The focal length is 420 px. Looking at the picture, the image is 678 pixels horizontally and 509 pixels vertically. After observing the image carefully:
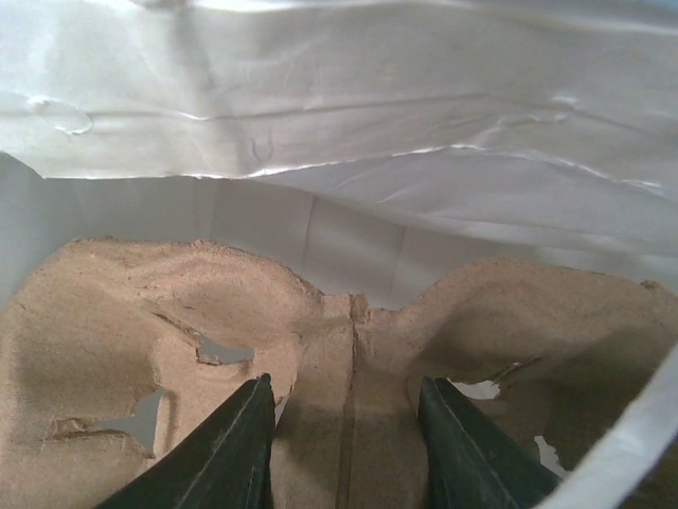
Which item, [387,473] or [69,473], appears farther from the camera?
[69,473]

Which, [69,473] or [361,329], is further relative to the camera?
[69,473]

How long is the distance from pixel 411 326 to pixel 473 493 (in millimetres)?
32

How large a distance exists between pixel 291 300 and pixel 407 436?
0.118ft

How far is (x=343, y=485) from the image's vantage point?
2.98 inches

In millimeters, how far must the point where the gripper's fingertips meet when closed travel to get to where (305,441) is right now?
19

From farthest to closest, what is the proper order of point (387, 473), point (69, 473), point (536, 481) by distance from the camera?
point (69, 473) > point (387, 473) > point (536, 481)

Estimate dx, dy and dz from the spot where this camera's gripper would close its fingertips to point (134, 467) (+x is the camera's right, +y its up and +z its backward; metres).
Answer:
(-0.062, -0.029, -0.026)

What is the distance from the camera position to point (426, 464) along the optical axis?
8.1 centimetres

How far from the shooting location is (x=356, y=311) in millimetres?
87

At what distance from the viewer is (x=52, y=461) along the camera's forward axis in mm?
114

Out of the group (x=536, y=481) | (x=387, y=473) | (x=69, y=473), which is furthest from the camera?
(x=69, y=473)

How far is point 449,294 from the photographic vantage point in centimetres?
8.9

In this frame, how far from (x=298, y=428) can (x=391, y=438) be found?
1.8cm

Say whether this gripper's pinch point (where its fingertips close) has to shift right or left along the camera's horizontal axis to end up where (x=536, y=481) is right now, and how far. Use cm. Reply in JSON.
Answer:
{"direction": "right", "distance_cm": 2.4}

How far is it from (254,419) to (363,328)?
28 mm

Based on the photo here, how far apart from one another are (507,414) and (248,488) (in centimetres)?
7.6

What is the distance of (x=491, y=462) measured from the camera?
0.061 meters

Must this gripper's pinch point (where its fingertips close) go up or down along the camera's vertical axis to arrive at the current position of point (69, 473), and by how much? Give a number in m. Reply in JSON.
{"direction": "down", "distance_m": 0.028}

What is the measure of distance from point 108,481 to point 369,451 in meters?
0.088

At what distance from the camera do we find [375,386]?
0.084 m

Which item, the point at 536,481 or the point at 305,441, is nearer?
the point at 536,481

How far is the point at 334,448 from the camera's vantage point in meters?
0.077

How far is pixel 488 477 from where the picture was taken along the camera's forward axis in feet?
0.199

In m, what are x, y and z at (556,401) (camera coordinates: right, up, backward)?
(0.062, -0.040, -0.114)

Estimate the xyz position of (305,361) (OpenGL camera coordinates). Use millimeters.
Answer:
(-6, -22, -85)

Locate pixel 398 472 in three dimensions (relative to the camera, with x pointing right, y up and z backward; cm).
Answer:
(1.2, -4.1, -7.8)
